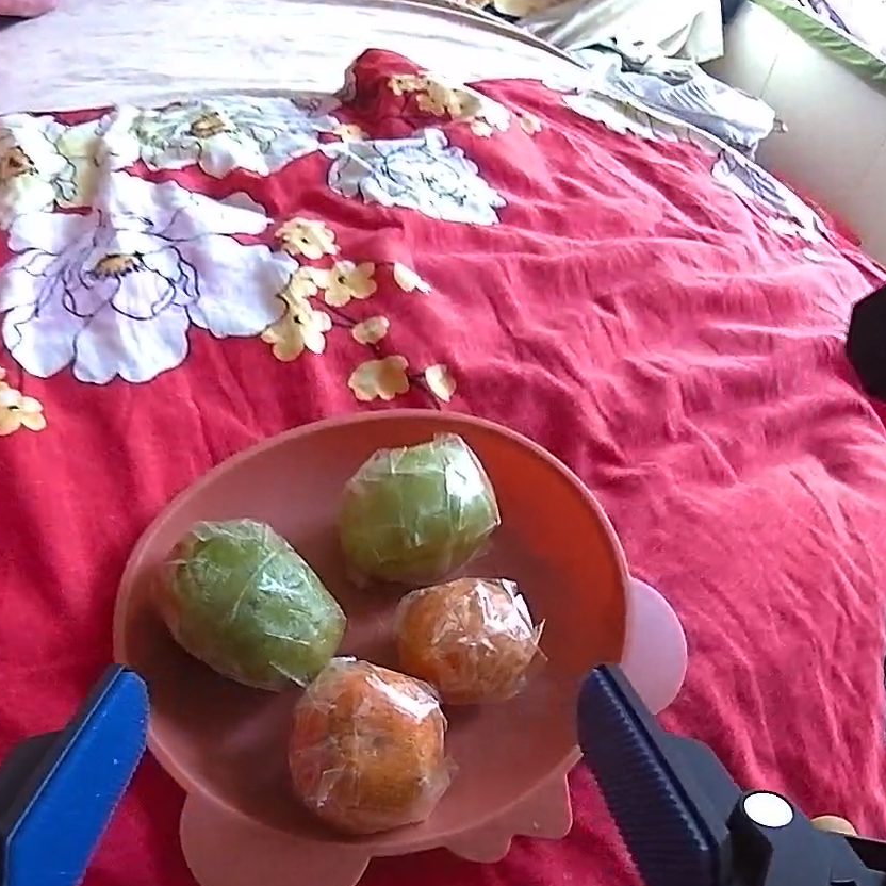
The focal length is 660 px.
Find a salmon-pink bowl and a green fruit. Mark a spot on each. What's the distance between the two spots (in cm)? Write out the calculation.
Salmon-pink bowl: pixel (255, 845), depth ≈ 14.7 cm
Green fruit: pixel (243, 604), depth ≈ 16.1 cm
Offset across the image ≈ 6.0 cm
Depth offset = 16.1 - 14.7 = 1.4 cm
Distance = √(offset across the image² + depth offset²) = √(6.0² + 1.4²) = 6.2 cm
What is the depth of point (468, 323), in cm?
27.0
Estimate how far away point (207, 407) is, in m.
0.233
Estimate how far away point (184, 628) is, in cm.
16.3
